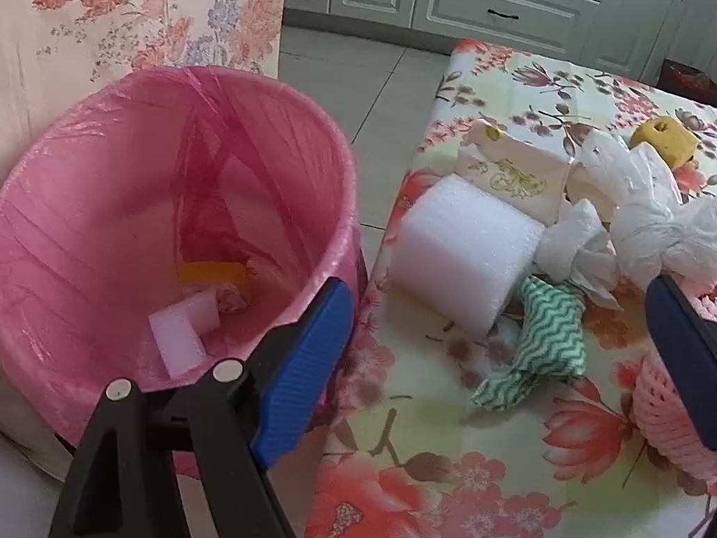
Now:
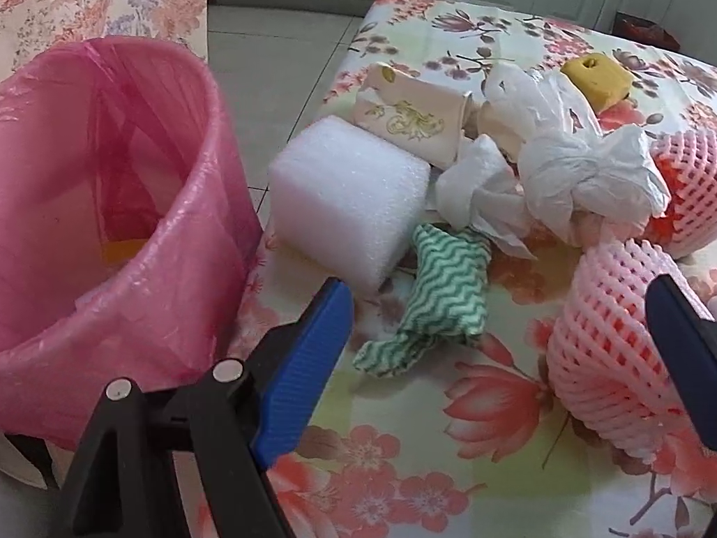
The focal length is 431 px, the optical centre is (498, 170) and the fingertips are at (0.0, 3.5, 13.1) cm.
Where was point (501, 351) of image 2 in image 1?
[591, 388]
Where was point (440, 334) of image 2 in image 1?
[547, 374]
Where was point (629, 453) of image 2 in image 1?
[695, 475]
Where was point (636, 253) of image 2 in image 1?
[711, 309]
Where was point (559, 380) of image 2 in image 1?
[643, 414]
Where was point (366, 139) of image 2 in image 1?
[487, 200]
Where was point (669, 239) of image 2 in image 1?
out of view
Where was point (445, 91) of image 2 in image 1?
[547, 155]
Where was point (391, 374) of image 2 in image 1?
[503, 408]
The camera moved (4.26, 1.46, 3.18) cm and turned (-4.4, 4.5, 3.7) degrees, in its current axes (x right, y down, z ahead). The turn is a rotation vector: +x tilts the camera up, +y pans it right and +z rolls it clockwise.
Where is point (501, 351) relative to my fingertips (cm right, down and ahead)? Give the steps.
Same point in image 1: (591, 388)
Lens distortion: too large to triangulate
Depth by eye ~ 20.9 cm
Right of the camera ~ 0.2 cm
Down from the camera ~ 9.3 cm
From the fingertips = (right, down, depth) - fingertips = (0.2, 9.3, 20.9) - (0.0, 3.5, 13.1) = (0.2, 5.8, 7.8) cm
Between the fingers? no
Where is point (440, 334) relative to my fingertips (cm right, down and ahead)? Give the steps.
Same point in image 1: (547, 374)
Lens distortion: too large to triangulate
Depth by eye ~ 18.5 cm
Right of the camera ~ -2.7 cm
Down from the camera ~ 7.4 cm
From the fingertips = (right, down, depth) - fingertips = (-2.7, 7.4, 18.5) - (0.0, 3.5, 13.1) = (-2.7, 3.9, 5.4) cm
Between the fingers? no
